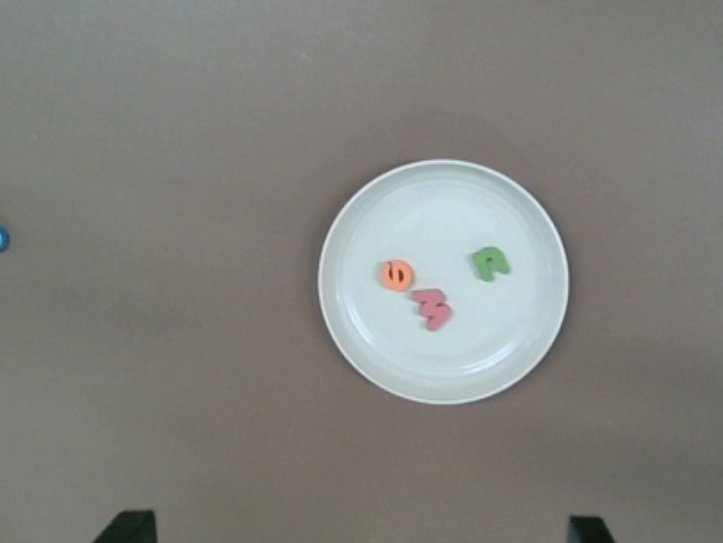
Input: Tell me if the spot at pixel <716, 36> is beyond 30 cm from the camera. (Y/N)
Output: Y
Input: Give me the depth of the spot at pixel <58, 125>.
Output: About 60 cm
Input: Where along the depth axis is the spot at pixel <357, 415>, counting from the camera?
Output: About 61 cm
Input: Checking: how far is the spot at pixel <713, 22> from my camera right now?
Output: About 50 cm
